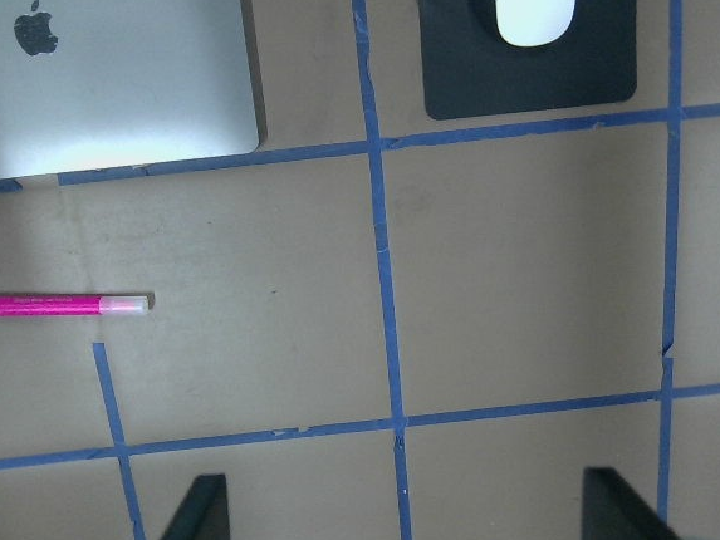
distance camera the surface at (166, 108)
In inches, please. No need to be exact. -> 17 inches
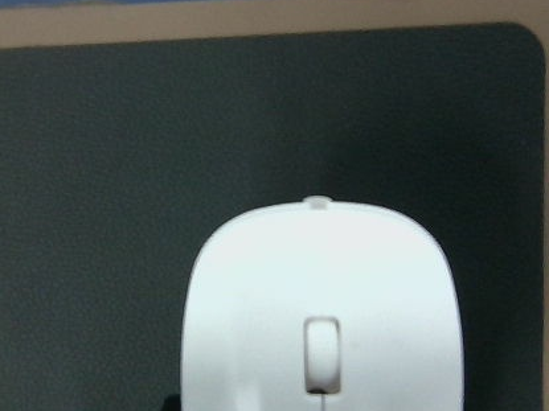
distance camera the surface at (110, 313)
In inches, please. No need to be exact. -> 7 inches
